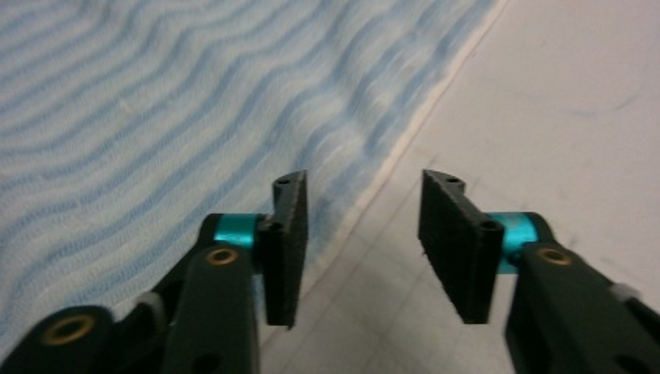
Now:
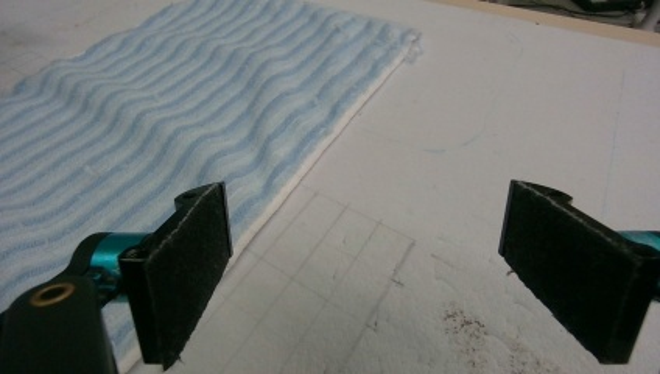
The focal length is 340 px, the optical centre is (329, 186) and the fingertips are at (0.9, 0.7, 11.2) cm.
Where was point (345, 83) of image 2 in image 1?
[454, 10]
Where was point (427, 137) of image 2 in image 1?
[568, 94]
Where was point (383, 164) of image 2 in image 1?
[517, 126]
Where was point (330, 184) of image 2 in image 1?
[450, 149]
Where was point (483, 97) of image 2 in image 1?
[635, 43]
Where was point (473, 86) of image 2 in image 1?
[620, 27]
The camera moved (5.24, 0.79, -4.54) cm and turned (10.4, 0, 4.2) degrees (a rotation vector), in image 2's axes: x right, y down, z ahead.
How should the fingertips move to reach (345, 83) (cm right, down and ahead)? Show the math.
Match in image 1: (454, 10)
Lens distortion: small
Corrected for the turn = (454, 10) rotated by (-10.4, 0, -4.2) degrees = (435, 74)
Parallax in x = 435 − 345 = 90 px
Pixels from centre = 435 − 329 = 106 px
Depth = (focal length × move right − pixels from centre × move ahead) / parallax = (340 × 5.24 − 106 × (-4.54)) / 90 = (1781.6 − (-481.24)) / 90 = 2262.84 / 90 = 25.1 cm
Right of the camera = (x − centre x) × depth / focal length = (345 − 329) × 25.1 / 340 = 1.2 cm
Down from the camera = (y − centre y) × depth / focal length = (83 − 186) × 25.1 / 340 = -7.6 cm
Offset = (right, down, depth) − fingertips = (1.2, -7.6, 25.1) − (0.9, 0.7, 11.2) = (0.3, -8.3, 13.9) cm
Between the fingers? no
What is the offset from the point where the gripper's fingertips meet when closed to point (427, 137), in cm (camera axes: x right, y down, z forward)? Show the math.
Match in image 1: (568, 94)
Lens distortion: small
Corrected for the turn = (568, 94) rotated by (-10.4, 0, -4.2) degrees = (555, 141)
Parallax in x = 555 − 427 = 128 px
Pixels from centre = 555 − 329 = 226 px
Depth = (focal length × move right − pixels from centre × move ahead) / parallax = (340 × 5.24 − 226 × (-4.54)) / 128 = (1781.6 − (-1026.04)) / 128 = 2807.64 / 128 = 21.9 cm
Right of the camera = (x − centre x) × depth / focal length = (427 − 329) × 21.9 / 340 = 6.3 cm
Down from the camera = (y − centre y) × depth / focal length = (137 − 186) × 21.9 / 340 = -3.2 cm
Offset = (right, down, depth) − fingertips = (6.3, -3.2, 21.9) − (0.9, 0.7, 11.2) = (5.4, -3.9, 10.7) cm
Between the fingers? no
